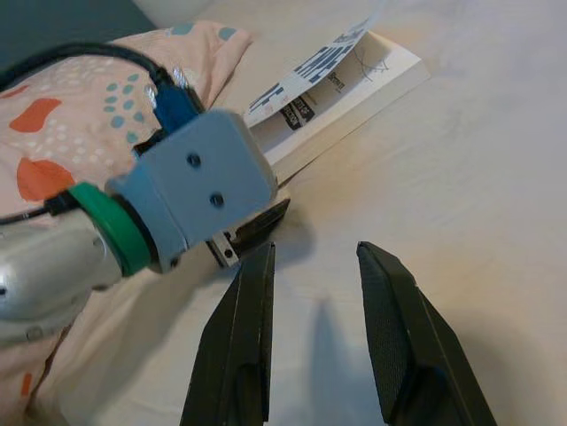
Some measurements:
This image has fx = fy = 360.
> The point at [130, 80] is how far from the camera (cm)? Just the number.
44.2
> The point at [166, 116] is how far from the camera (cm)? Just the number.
17.4
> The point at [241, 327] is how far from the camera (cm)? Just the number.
7.3
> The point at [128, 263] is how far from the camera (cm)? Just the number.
17.9
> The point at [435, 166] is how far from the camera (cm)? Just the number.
19.1
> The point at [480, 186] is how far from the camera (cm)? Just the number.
16.7
